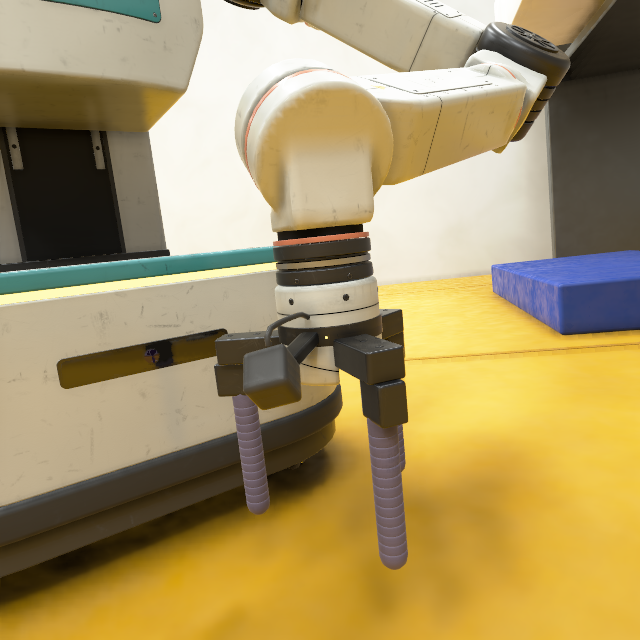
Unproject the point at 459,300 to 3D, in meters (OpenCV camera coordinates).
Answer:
(0.560, -0.078, 1.967)

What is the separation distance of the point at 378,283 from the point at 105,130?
8.752 ft

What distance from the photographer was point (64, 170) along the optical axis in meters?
0.639

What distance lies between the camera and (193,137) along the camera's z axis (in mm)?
3316

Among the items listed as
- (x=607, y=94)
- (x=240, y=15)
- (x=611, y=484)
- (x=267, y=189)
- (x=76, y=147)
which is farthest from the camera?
(x=240, y=15)

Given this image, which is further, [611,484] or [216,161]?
[216,161]

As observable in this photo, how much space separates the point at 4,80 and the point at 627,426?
2.491 feet

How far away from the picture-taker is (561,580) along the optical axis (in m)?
0.343

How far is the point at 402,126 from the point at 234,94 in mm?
3254

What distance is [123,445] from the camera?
1.314 ft

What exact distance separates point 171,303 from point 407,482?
0.984 feet

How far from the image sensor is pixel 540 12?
1.642 m

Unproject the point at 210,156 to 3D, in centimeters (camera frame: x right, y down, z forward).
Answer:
(-74.1, -110.6, 331.4)

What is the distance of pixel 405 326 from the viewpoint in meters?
1.492

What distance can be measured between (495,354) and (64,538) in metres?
0.849

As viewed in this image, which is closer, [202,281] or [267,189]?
[267,189]

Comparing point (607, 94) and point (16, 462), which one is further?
point (607, 94)

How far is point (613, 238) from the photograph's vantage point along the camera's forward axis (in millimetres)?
2309

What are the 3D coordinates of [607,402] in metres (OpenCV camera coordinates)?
(0.394, 0.113, 0.671)

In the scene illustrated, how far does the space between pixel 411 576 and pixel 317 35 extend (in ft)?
10.977

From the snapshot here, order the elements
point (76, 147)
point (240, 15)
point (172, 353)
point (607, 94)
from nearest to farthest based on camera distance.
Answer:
point (172, 353)
point (76, 147)
point (607, 94)
point (240, 15)

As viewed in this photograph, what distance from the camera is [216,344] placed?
33.3cm

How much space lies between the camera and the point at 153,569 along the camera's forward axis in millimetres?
412
